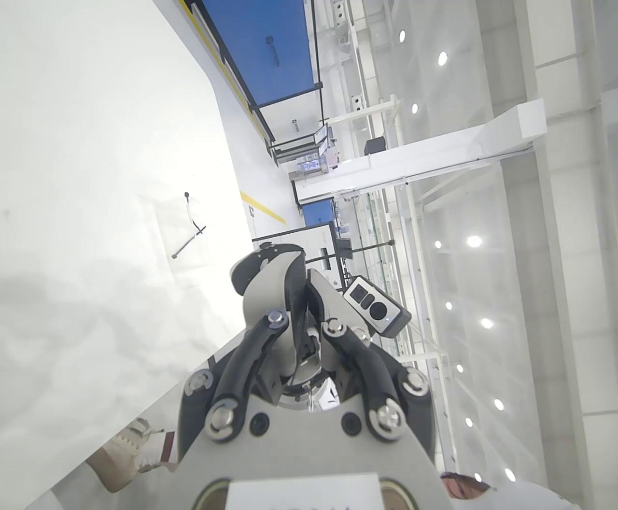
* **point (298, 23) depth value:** 1.5 meters
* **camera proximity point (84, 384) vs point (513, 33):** point (84, 384)
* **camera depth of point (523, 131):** 2.5 meters
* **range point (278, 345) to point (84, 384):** 0.2 meters
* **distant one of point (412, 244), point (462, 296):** point (412, 244)
